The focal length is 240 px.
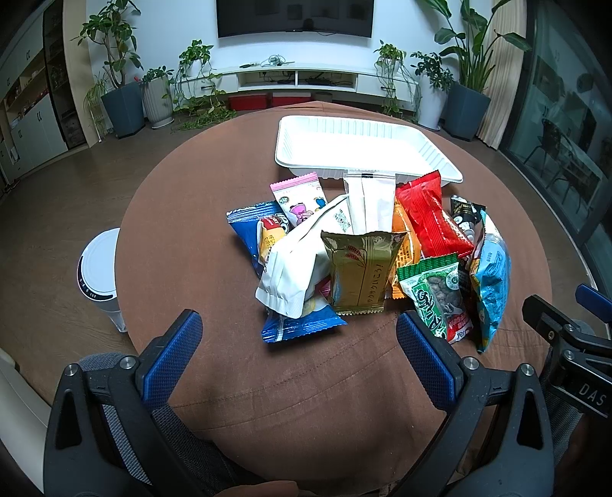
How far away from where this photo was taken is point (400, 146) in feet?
1.374

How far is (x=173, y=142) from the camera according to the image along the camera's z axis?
5.015 feet

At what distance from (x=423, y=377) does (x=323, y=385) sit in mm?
101

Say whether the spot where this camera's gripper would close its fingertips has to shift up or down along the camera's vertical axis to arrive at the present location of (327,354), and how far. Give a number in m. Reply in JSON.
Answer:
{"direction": "down", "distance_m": 0.049}

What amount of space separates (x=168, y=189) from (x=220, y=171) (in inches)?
3.41

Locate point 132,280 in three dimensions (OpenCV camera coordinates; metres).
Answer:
(-0.182, 0.034, 0.210)

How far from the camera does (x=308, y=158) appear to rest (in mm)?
360

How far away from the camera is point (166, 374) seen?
6.7cm

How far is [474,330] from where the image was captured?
0.584 ft

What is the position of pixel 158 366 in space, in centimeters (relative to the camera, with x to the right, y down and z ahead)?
(-4.8, 4.1, 6.3)

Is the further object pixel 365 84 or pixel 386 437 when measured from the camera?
pixel 365 84

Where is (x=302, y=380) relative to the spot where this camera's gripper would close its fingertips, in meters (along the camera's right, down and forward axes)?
(0.003, 0.065, 0.028)

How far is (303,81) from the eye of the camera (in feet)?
5.922

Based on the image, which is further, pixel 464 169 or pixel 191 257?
pixel 464 169

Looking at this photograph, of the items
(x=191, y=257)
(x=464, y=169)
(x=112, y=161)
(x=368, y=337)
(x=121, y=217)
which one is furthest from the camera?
(x=112, y=161)

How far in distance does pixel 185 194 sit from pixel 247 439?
12.10 inches

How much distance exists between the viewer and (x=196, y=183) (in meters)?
0.320

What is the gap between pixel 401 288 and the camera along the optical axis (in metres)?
0.190

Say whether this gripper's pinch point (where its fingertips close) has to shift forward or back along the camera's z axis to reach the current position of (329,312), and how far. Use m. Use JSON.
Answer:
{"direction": "forward", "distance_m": 0.056}

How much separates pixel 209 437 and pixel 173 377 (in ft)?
0.350

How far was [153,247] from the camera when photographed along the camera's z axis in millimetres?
241

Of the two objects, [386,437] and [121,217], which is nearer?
[386,437]

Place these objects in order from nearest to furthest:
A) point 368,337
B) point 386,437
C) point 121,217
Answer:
point 386,437 < point 368,337 < point 121,217

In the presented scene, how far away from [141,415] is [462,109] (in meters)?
2.594

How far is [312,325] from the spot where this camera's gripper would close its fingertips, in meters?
0.056

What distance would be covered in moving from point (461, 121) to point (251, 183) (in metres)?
2.425

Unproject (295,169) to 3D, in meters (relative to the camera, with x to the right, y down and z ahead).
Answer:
(-0.005, -0.106, 0.302)
